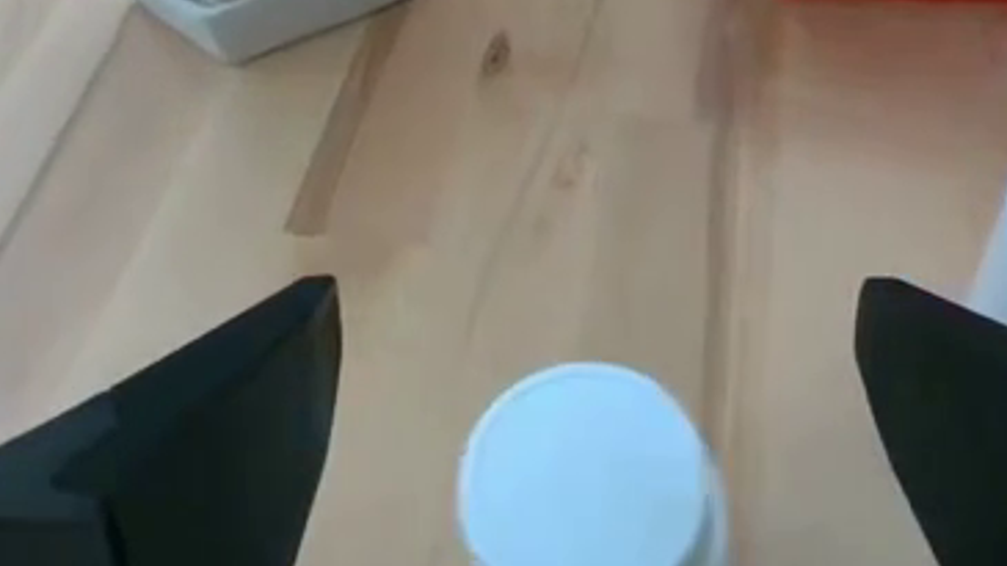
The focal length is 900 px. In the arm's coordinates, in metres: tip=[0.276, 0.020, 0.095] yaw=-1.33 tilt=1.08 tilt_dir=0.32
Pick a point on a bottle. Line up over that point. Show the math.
Bottle: at (589, 481)
Where the gripper would land: (629, 461)
Gap right in the image ≈ -0.006 m
Gap up in the image ≈ -0.004 m
Image right, in the arm's axes = (cos(yaw), sin(yaw)) = (cos(-1.33), sin(-1.33)) = (0.238, -0.971)
Image up, in the arm's axes = (-sin(yaw), cos(yaw)) = (0.971, 0.238)
Move = gap right * image right + gap up * image up = -0.006 * (0.238, -0.971) + (-0.004) * (0.971, 0.238) = (-0.005, 0.005) m
Target = tip + move = (0.276, 0.020) + (-0.005, 0.005) = (0.271, 0.025) m
Distance to move = sqrt((-0.005)^2 + 0.005^2) = 0.007 m
Lined up before moving (within 0.02 m)? 0.007 < 0.02, so yes
